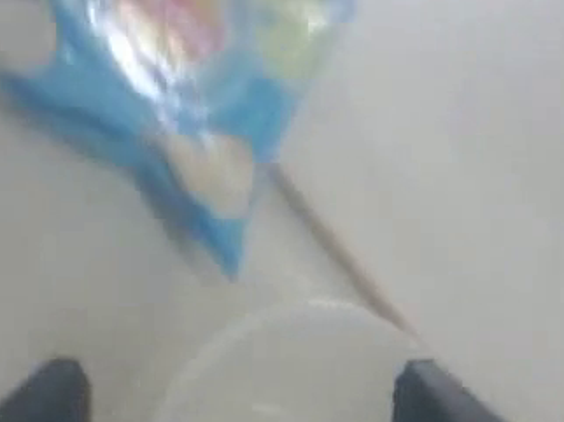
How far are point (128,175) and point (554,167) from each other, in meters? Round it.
Around 0.22 meters
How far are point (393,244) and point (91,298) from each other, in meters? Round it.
Around 0.13 meters
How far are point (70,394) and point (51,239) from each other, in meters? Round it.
Around 0.17 meters
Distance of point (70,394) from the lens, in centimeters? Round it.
Around 10 centimeters
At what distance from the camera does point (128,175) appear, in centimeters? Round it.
Around 28 centimeters
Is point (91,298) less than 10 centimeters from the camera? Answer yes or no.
No
